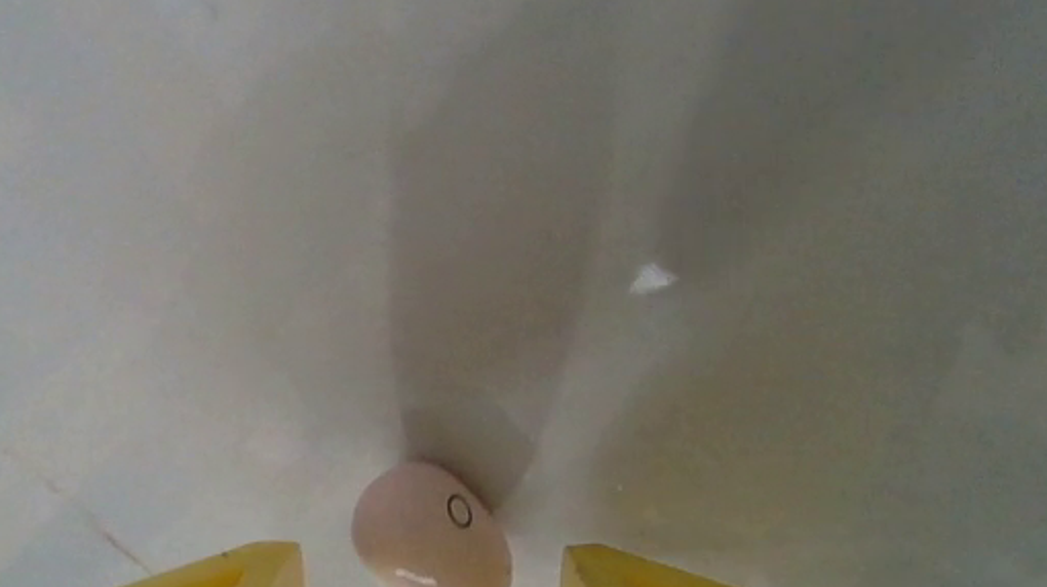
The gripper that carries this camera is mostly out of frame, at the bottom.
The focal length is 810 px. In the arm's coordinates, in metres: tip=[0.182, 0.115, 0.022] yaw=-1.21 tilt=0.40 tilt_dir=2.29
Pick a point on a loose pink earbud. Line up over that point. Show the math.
Loose pink earbud: pixel (430, 546)
Spot straight below the gripper: (432, 581)
Offset right in the image ≈ 0.000 m
Offset up in the image ≈ 0.008 m
Image right, in the arm's axes = (cos(yaw), sin(yaw)) = (cos(-1.21), sin(-1.21)) = (0.353, -0.936)
Image up, in the arm's axes = (-sin(yaw), cos(yaw)) = (0.936, 0.353)
Move = offset right × image right + offset up × image up = 0.000 × (0.353, -0.936) + 0.008 × (0.936, 0.353) = (0.007, 0.003) m
New position = tip + move = (0.182, 0.115) + (0.007, 0.003) = (0.189, 0.118) m
Distance to move = √(0.007² + 0.003²) = 0.008 m
Lined up to begin with (within 0.02 m)? 0.008 < 0.02, so yes
